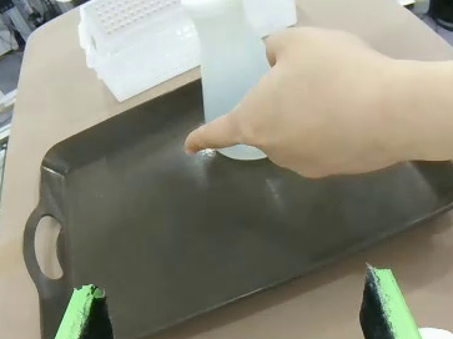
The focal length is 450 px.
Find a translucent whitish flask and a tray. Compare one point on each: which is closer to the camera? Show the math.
Translucent whitish flask: pixel (232, 49), depth ≈ 36.9 cm
Tray: pixel (180, 233), depth ≈ 42.7 cm
Depths: 36.9 < 42.7
Closer to the camera: translucent whitish flask
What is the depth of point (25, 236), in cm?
44.0
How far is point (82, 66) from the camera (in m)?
0.693
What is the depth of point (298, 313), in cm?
34.7
